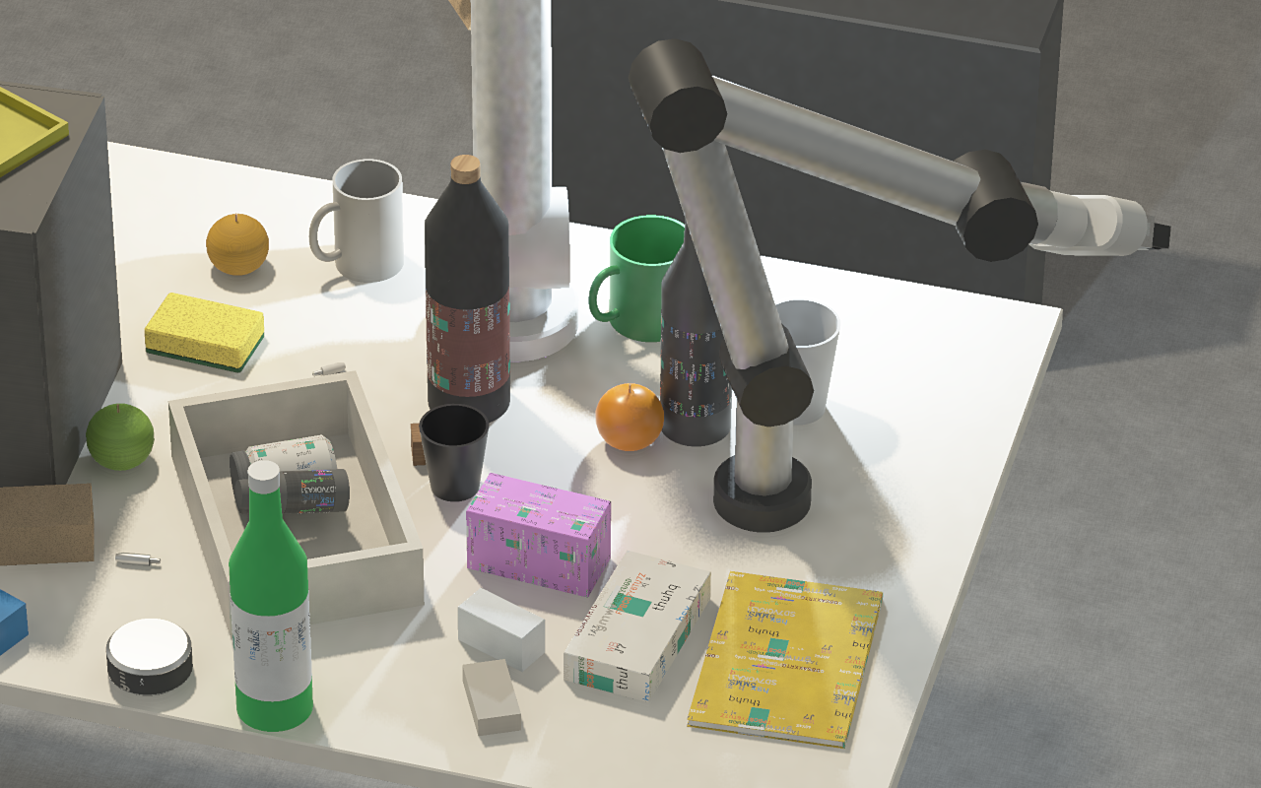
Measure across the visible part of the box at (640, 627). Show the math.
Actual span ≈ 10.1 cm
Opposite edges: (595, 601), (679, 650)
Apparent span = √((679 − 595)² + (650 − 601)²) = 97 px
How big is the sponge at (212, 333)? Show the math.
Actual span ≈ 12.0 cm
Opposite edges: (150, 320), (259, 344)
Apparent span = √((259 − 150)² + (344 − 320)²) = 112 px
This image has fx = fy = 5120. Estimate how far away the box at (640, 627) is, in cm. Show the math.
Distance from the camera = focal length × actual span / apparent span = 5120 × 10.1 / 97 = 533.1 cm
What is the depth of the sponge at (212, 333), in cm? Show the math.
Distance from the camera = focal length × actual span / apparent span = 5120 × 12.0 / 112 = 548.6 cm
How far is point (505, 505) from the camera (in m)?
5.192
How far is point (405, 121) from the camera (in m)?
7.266
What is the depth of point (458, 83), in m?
7.342
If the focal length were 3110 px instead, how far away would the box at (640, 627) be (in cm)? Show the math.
Distance from the camera = focal length × actual span / apparent span = 3110 × 10.1 / 97 = 323.8 cm
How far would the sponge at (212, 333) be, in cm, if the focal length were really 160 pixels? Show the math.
Distance from the camera = focal length × actual span / apparent span = 160 × 12.0 / 112 = 17.1 cm
